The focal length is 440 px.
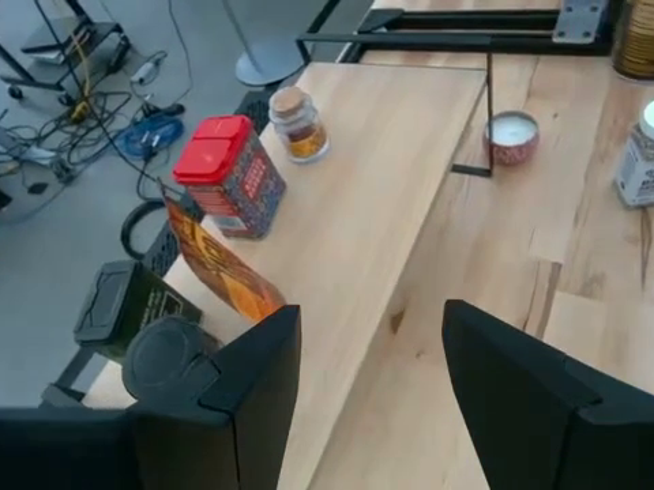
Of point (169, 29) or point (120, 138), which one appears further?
point (169, 29)

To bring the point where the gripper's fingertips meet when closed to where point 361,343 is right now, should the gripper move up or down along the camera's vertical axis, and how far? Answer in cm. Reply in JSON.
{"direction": "down", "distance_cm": 4.7}

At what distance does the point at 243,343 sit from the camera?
0.269ft

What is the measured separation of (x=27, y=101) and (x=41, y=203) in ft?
3.252

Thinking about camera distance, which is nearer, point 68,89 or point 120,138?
point 120,138

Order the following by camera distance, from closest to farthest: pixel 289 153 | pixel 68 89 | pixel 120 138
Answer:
pixel 289 153 < pixel 120 138 < pixel 68 89

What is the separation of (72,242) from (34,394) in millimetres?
630

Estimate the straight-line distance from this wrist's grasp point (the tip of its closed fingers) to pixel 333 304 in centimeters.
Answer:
21.4

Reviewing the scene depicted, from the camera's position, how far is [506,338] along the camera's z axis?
84 millimetres

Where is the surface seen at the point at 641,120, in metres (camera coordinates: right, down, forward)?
(0.277, -0.110, 0.381)

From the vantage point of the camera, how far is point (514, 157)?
50.1cm

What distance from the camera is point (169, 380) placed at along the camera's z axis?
206mm

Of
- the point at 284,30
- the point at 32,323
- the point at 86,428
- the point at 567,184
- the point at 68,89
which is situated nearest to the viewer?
the point at 86,428

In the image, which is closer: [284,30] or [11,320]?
[11,320]

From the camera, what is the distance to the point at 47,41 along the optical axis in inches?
98.56

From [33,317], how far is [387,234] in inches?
70.92

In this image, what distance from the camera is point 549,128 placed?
0.530m

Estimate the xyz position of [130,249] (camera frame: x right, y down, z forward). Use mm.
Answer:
(-751, 18, 1695)

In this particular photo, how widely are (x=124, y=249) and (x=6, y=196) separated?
0.911 m

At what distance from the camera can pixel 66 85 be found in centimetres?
250.2

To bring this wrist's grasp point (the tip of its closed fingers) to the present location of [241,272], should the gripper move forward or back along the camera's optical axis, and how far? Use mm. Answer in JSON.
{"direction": "forward", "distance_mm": 178}

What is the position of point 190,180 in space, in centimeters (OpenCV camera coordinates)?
(-9.9, -4.7, 32.3)

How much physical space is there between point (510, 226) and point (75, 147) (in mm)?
2314

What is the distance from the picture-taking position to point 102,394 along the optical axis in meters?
0.341

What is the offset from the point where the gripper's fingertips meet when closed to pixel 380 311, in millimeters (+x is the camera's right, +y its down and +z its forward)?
(25, 26, 199)

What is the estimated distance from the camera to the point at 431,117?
0.393 meters

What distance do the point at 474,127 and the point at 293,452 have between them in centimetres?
45.8
